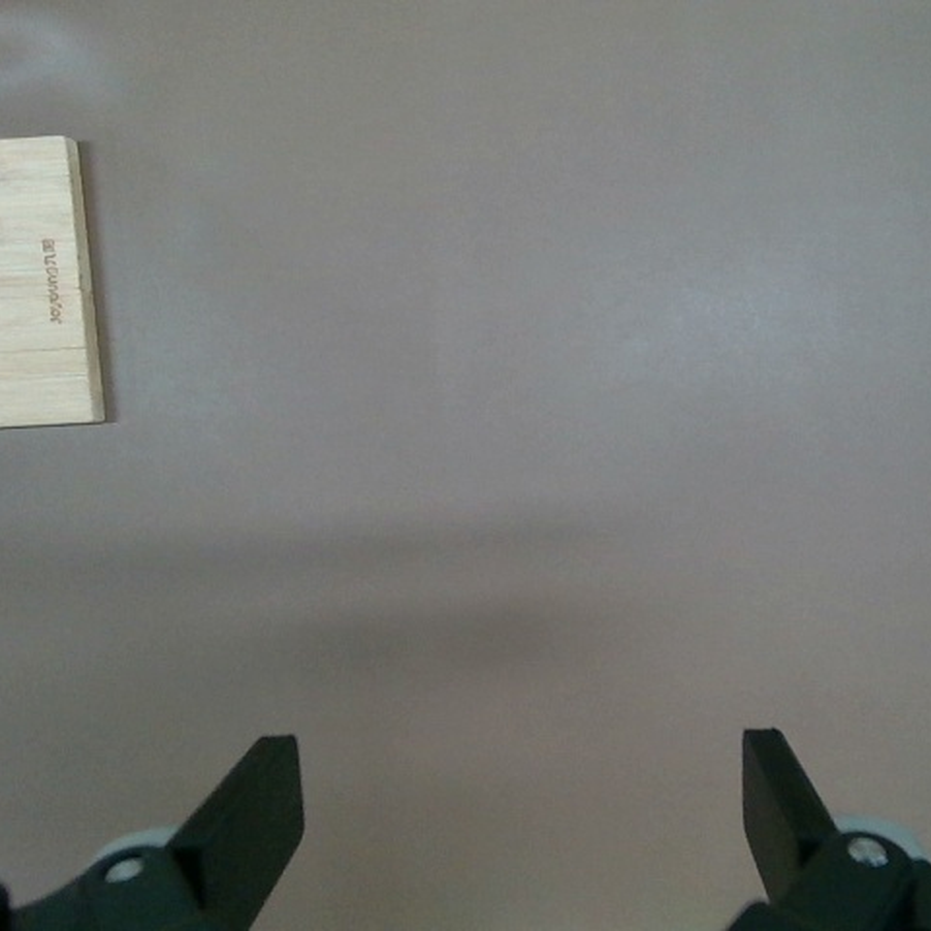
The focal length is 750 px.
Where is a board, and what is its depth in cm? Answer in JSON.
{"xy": [24, 359], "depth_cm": 64.0}
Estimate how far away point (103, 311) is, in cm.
65.0
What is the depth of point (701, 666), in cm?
64.5
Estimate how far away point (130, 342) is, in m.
0.65
